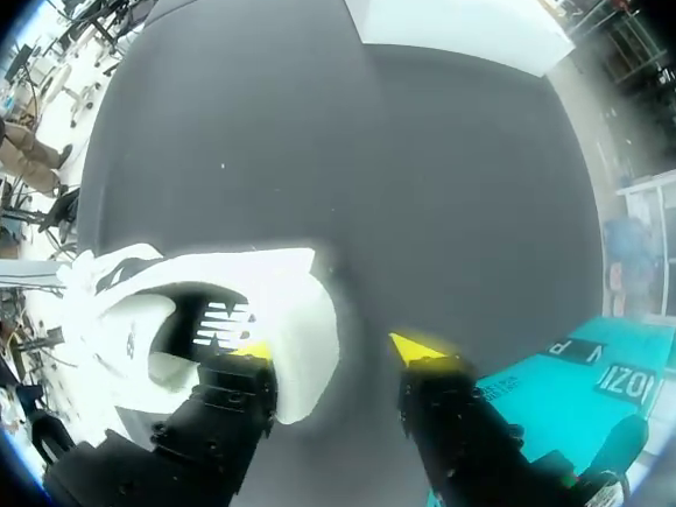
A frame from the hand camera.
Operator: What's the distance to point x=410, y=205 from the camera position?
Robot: 18.8 cm
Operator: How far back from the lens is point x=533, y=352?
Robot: 18.8 cm
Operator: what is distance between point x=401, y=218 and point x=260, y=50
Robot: 23.4 cm
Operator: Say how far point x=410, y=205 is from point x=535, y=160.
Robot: 17.7 cm
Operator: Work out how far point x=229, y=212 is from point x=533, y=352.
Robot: 33.1 cm
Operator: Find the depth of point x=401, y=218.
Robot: 18.8 cm
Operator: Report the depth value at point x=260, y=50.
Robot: 18.9 cm
